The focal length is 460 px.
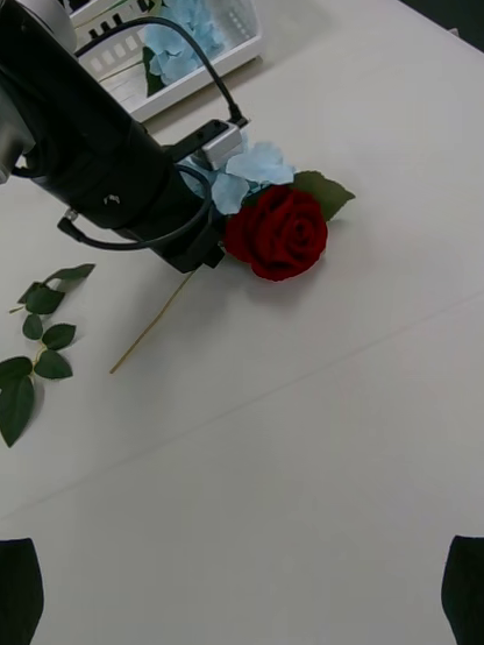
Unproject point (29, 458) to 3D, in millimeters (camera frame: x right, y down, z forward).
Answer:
(-215, 137, 455)

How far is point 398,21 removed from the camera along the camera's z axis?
60.1cm

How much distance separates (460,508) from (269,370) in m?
0.177

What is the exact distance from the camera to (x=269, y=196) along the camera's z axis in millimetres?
412

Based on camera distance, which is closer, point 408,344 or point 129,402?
point 408,344

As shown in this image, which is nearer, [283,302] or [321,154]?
[283,302]

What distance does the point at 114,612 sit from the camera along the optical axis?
1.131 ft

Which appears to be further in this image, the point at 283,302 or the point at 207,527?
the point at 283,302

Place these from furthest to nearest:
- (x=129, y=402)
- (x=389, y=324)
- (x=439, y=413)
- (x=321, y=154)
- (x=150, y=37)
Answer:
(x=150, y=37) → (x=321, y=154) → (x=129, y=402) → (x=389, y=324) → (x=439, y=413)

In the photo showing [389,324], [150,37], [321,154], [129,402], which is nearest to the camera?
[389,324]

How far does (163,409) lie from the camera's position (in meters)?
0.425

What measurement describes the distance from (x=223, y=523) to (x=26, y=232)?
543mm

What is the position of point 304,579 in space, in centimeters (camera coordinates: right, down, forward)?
(4.3, 17.6, 31.0)

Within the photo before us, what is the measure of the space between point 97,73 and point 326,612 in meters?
0.910

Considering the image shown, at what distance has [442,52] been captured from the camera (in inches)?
21.07

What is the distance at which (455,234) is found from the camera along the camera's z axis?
0.405 m

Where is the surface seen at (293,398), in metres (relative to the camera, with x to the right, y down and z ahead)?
(0.043, 0.063, 0.381)

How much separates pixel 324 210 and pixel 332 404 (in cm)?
19.2

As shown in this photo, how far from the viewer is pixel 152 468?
1.302 feet

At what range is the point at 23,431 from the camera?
1.562ft

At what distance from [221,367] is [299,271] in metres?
0.114

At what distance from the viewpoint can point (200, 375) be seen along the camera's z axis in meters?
0.428

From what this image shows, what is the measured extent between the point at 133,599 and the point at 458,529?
24.3 centimetres
